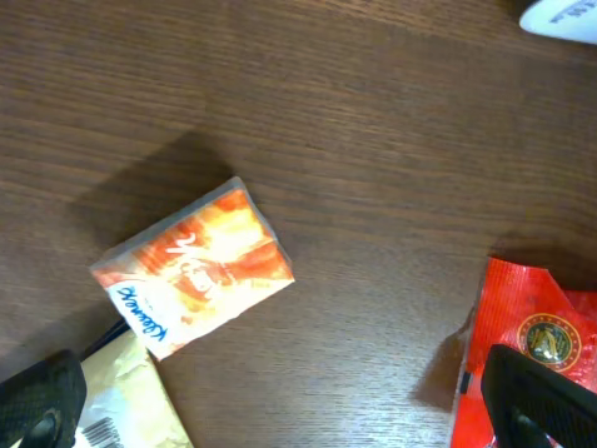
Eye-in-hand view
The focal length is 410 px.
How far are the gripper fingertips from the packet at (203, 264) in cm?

9cm from the fingertips.

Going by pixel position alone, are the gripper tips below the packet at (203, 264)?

Yes.

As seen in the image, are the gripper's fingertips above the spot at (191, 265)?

No.

